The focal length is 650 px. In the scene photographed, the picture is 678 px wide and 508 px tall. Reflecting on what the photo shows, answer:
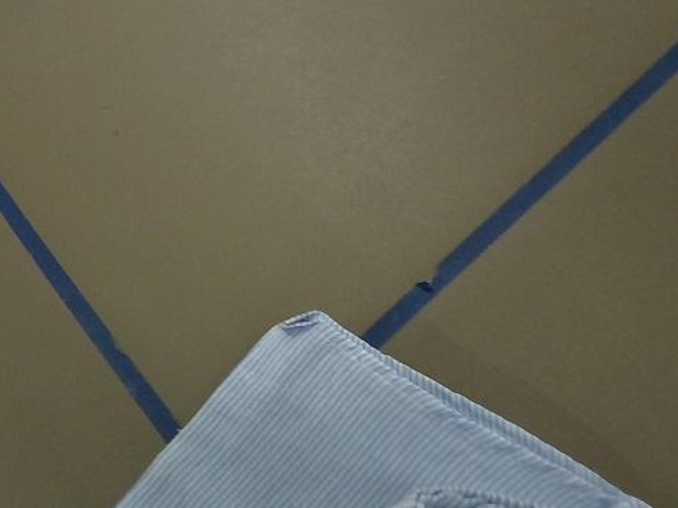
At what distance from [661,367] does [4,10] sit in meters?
0.427

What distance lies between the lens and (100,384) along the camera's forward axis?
305mm

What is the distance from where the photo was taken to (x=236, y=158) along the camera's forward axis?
335mm

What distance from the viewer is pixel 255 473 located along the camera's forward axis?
269 millimetres

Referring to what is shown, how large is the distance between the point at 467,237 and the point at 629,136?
84 mm

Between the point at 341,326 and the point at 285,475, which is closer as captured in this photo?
the point at 285,475

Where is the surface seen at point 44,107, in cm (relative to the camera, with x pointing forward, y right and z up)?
(37.5, -17.4, 8.7)

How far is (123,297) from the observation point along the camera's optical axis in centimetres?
32.0

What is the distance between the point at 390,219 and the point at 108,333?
0.490 feet

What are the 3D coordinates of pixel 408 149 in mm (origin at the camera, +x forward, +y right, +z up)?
(317, 33, 51)

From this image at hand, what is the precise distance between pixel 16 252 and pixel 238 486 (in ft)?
0.596

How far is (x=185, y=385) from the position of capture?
0.296 meters

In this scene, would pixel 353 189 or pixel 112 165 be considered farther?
pixel 112 165

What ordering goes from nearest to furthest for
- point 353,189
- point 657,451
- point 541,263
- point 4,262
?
point 657,451 < point 541,263 < point 353,189 < point 4,262

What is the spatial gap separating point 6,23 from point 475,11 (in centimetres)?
29.3

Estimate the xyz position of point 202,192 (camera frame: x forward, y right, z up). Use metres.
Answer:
(0.332, -0.071, 0.032)

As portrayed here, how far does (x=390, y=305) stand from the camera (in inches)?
11.44

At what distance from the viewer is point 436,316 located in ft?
0.933

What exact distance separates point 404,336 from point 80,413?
0.158 metres

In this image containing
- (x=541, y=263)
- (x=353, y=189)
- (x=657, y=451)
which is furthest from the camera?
(x=353, y=189)

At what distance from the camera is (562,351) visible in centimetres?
26.9

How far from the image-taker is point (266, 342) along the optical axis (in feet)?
0.942
